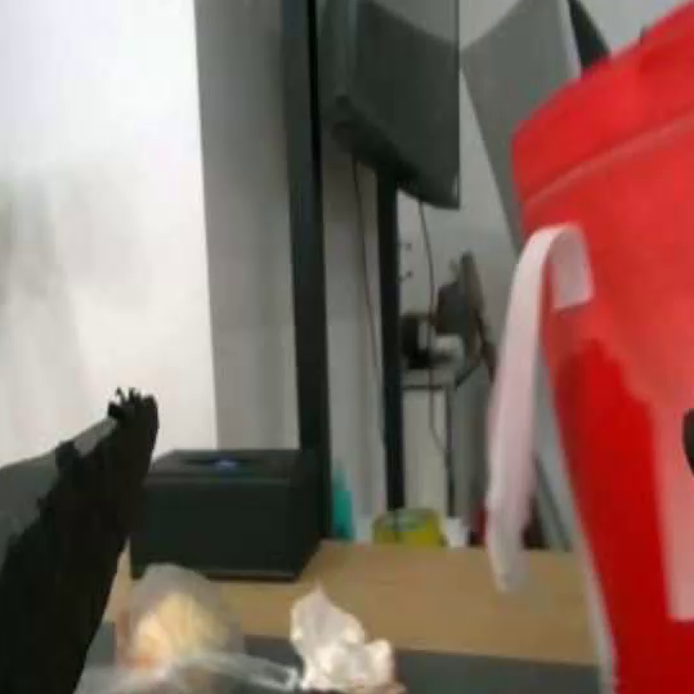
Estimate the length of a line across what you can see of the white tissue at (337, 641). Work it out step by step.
Actual span ≈ 7.8 cm
Edges: (292, 641), (388, 641)
Apparent span = 388 − 292 = 96 px
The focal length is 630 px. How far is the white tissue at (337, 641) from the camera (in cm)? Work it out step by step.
Depth = focal length × actual span ÷ apparent span = 630 × 7.8 ÷ 96 = 51.2 cm
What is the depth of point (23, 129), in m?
0.901
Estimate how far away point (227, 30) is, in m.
0.883
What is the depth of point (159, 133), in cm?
84.2
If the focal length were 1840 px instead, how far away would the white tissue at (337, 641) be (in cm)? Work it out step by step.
Depth = focal length × actual span ÷ apparent span = 1840 × 7.8 ÷ 96 = 149.5 cm
